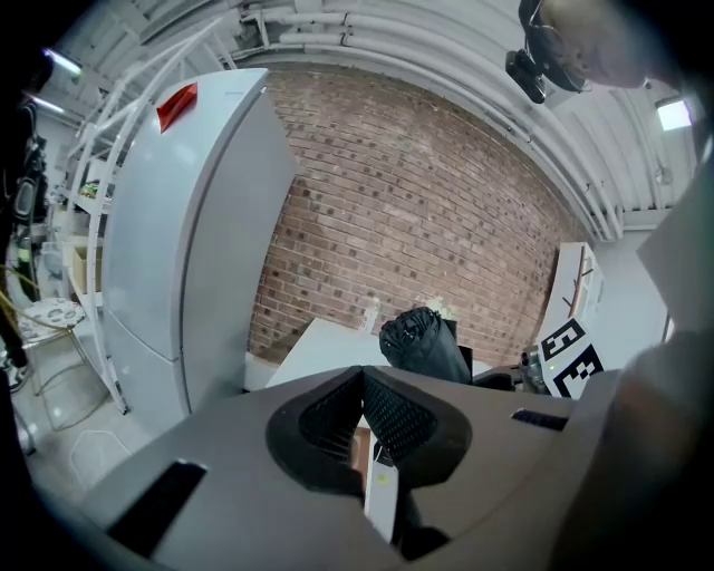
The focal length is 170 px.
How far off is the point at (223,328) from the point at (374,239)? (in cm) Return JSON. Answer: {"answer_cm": 82.8}
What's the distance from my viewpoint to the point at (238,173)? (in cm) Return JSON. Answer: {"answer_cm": 38.2}
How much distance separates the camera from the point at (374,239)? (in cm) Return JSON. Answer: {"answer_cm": 88.6}
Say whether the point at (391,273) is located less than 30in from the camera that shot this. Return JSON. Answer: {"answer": false}
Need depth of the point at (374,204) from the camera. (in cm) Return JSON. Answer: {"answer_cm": 86.4}
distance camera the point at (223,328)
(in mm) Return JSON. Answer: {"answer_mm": 575}
